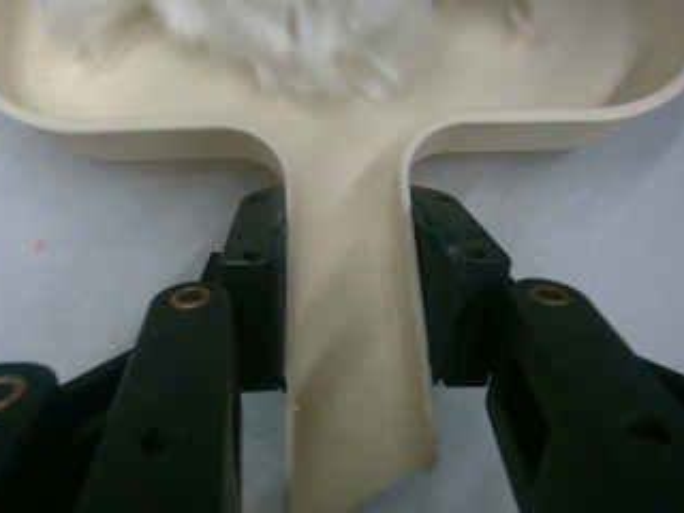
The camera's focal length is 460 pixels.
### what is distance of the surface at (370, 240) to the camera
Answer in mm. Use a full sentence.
Looking through the camera, the surface at (370, 240) is about 101 millimetres away.

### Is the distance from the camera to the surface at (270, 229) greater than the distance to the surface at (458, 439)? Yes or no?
no

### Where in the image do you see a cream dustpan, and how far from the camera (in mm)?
(349, 281), 99 millimetres

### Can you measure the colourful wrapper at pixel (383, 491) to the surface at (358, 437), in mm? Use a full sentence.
I can't answer that: there isn't a colourful wrapper in the photo.

